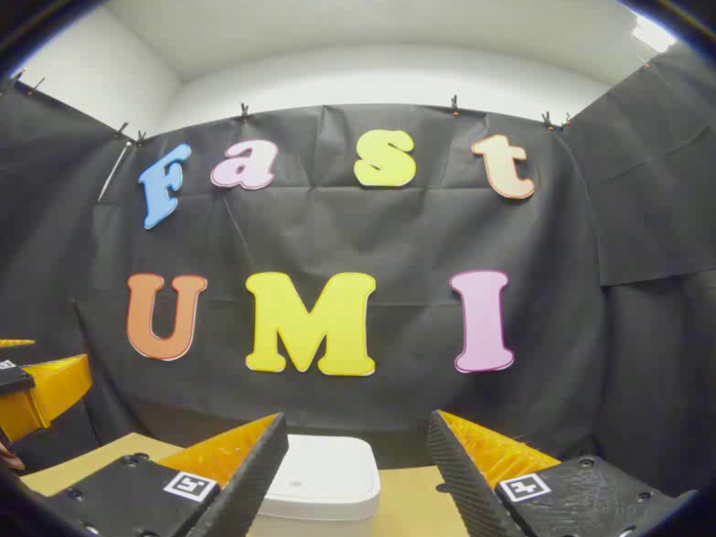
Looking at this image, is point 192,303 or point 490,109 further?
point 490,109

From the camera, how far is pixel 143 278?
2.536 ft

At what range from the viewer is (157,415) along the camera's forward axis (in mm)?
636

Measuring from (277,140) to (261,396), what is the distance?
3.134 feet

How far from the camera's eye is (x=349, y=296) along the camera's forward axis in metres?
0.761

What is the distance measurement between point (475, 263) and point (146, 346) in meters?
1.028

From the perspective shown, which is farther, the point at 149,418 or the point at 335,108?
the point at 335,108

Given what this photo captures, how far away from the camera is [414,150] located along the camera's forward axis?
0.899 meters

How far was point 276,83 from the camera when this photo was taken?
3.781 feet

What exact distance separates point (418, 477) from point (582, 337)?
2.189 ft

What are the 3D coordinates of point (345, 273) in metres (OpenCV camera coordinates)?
(-0.034, 0.014, 0.783)

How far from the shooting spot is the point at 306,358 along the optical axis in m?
0.713

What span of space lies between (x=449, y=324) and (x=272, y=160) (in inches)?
31.46

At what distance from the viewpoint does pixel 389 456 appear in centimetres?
65.1

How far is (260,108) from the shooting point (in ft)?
3.442

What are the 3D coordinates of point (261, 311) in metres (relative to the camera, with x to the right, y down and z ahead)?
(-0.261, 0.128, 0.746)

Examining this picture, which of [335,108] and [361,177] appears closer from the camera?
[361,177]

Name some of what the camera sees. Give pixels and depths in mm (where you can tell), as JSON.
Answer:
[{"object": "wooden table", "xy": [413, 536]}, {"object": "black cloth wall", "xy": [358, 242], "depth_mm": 815}, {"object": "white desktop bin", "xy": [322, 499]}]
